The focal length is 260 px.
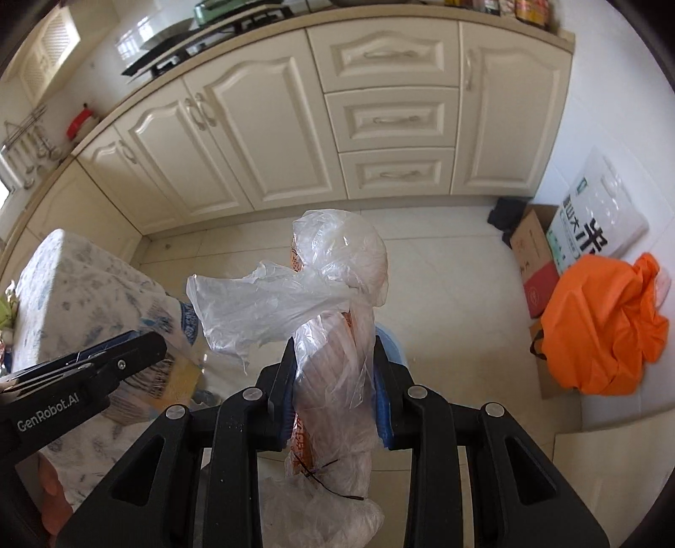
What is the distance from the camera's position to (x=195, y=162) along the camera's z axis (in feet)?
2.726

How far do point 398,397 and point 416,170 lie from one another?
2.947 feet

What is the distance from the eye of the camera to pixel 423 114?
637 millimetres

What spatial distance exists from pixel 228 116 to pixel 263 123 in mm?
123

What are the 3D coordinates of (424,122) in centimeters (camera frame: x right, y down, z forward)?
(28.6, -47.0, 65.9)

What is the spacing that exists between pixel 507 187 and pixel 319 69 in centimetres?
80.1

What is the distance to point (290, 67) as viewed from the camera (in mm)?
536

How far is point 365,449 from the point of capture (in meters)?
0.098

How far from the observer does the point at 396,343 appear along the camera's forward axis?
502mm

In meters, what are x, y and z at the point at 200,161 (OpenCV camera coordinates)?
(-0.493, -0.436, 0.826)

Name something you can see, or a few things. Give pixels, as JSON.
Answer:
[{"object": "crumpled clear plastic bag", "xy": [333, 321]}, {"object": "orange bag", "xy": [603, 325]}]

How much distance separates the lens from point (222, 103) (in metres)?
0.624

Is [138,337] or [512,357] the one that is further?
[512,357]

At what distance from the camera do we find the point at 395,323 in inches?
30.94

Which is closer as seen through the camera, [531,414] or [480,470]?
[480,470]

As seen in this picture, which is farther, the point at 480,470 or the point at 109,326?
the point at 109,326

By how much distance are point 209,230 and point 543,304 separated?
1426 millimetres

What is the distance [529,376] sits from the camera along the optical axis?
0.591 meters
